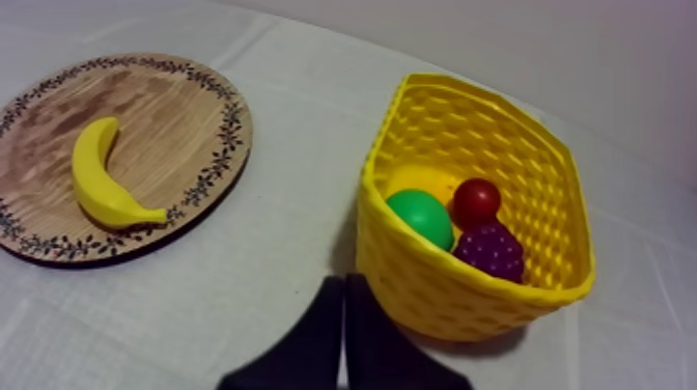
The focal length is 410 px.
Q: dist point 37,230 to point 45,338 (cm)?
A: Approximately 9.1 centimetres
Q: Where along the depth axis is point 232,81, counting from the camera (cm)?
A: Approximately 44.0 centimetres
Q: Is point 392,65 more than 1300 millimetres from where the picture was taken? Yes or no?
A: No
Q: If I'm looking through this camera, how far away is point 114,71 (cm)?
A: Approximately 39.4 centimetres
